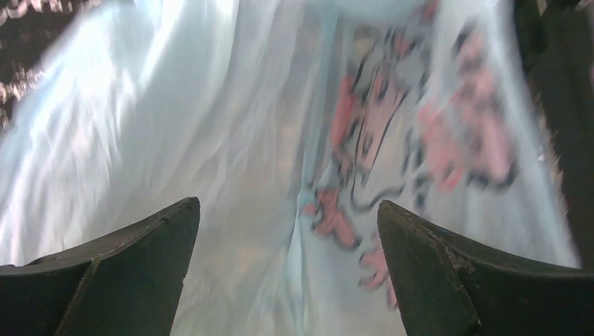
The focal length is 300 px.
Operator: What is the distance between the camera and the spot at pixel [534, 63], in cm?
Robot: 33.0 cm
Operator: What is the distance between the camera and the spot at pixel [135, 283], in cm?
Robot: 9.1 cm
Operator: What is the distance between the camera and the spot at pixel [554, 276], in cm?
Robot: 5.4 cm
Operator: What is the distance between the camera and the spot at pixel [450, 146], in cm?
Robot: 33.6 cm
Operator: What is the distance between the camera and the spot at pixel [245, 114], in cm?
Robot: 38.0 cm
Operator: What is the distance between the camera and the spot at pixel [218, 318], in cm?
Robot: 34.6 cm
